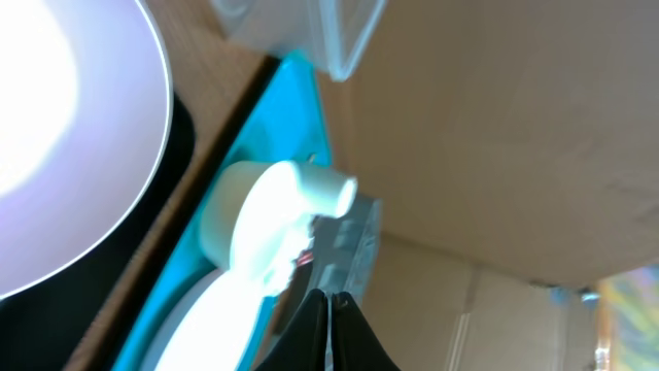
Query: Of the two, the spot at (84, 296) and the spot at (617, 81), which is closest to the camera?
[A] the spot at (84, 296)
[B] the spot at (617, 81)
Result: [A] the spot at (84, 296)
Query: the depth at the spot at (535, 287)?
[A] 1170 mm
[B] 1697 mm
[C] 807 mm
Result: [A] 1170 mm
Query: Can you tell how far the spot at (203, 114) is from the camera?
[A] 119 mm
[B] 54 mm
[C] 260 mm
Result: [C] 260 mm
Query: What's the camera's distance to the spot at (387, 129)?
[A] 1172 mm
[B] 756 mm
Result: [B] 756 mm
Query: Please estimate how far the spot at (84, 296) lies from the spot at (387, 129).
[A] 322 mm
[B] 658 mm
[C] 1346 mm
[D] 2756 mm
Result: [B] 658 mm
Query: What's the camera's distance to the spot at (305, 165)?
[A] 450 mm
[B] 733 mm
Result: [A] 450 mm
